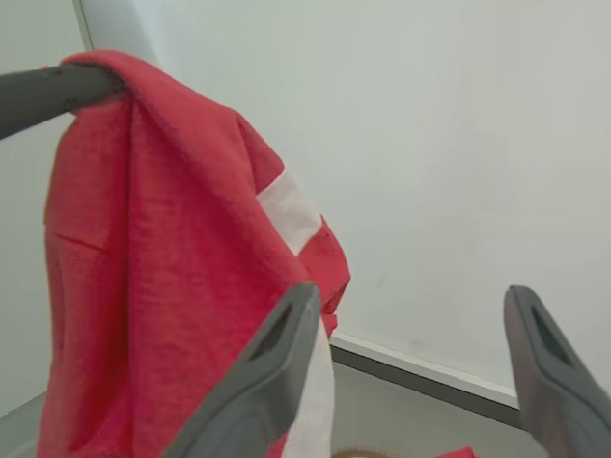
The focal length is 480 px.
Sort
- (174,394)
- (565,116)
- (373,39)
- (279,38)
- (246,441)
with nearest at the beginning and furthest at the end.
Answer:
(246,441) < (174,394) < (565,116) < (373,39) < (279,38)

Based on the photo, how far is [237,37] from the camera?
0.761 metres

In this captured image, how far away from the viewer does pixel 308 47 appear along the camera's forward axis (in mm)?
682

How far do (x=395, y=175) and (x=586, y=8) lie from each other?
310 millimetres

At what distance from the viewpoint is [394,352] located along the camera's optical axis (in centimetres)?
78.5

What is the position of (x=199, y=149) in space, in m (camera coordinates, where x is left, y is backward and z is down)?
(0.037, -0.186, -0.028)

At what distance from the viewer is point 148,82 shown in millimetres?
190

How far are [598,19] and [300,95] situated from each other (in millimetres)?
415

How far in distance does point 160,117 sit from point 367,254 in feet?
1.914

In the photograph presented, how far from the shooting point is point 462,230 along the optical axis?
61.4 centimetres

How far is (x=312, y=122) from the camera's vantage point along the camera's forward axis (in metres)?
0.724

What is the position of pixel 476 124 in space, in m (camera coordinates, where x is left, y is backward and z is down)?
(-0.205, -0.552, -0.129)

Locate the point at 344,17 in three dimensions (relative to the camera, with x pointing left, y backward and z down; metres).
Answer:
(-0.050, -0.628, -0.272)

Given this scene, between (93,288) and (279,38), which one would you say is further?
(279,38)

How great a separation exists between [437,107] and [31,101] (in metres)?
0.487

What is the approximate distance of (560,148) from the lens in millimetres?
493

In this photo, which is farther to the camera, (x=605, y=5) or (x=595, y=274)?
(x=595, y=274)

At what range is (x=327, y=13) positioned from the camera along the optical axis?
64.1 cm

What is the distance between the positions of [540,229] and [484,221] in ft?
0.248

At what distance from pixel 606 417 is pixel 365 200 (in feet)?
2.140

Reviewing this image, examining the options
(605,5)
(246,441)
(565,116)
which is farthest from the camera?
(565,116)

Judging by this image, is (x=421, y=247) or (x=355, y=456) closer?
(x=355, y=456)

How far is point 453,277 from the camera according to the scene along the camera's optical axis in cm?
65.1
